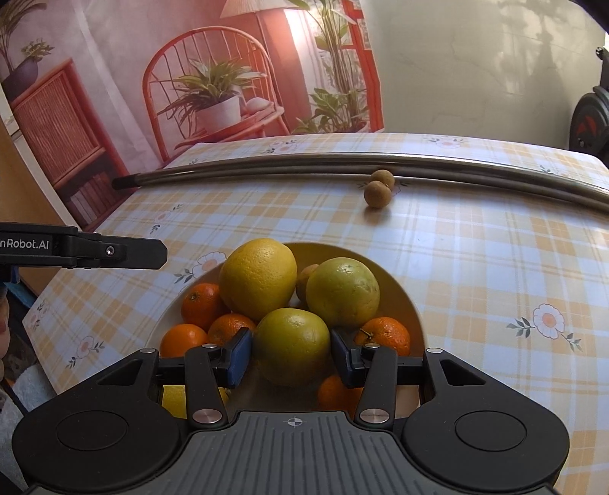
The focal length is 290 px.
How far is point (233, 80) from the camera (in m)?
0.687
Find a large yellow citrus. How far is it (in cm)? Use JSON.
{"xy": [259, 278], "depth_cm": 18.0}
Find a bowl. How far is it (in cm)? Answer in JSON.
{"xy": [411, 305], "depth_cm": 16.0}
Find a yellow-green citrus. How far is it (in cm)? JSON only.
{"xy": [291, 350], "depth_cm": 12.0}
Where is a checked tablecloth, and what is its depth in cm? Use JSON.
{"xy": [495, 248], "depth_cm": 20.0}
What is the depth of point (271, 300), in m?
0.184
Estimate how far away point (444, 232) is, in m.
0.230
